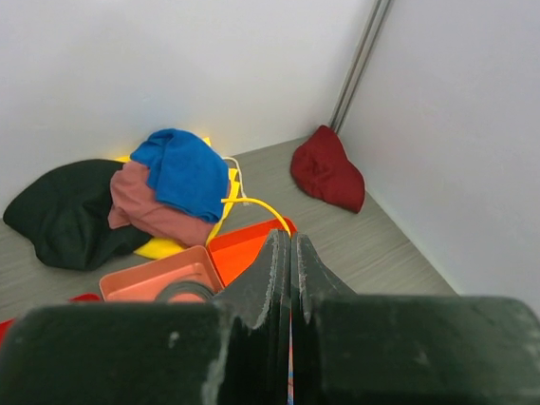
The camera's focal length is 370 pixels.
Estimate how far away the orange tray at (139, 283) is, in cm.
60.5
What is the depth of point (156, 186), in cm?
64.6
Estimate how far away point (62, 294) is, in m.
0.63
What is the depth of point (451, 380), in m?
0.03
